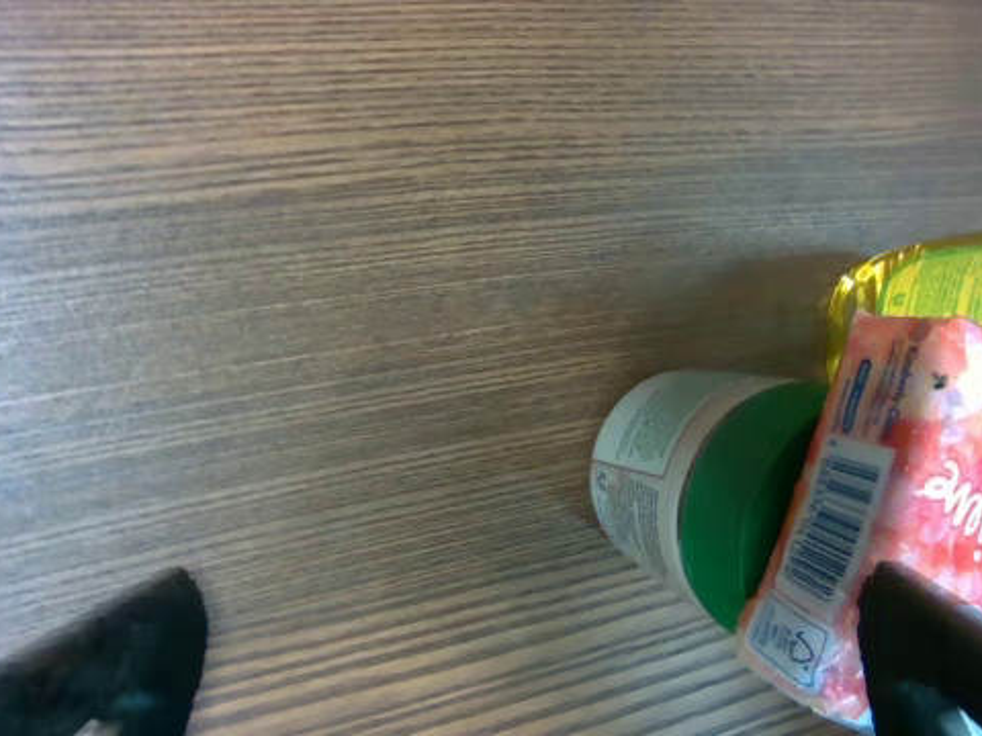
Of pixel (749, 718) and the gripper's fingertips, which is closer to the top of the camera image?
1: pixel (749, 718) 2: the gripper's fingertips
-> 2
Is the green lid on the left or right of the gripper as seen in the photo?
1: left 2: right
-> 2
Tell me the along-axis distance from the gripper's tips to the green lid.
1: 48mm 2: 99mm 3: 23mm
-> 1
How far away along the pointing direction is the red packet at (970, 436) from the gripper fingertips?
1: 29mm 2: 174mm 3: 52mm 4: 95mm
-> 1
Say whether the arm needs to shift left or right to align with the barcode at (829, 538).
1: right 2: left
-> 1
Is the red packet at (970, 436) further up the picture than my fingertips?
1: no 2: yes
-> 2
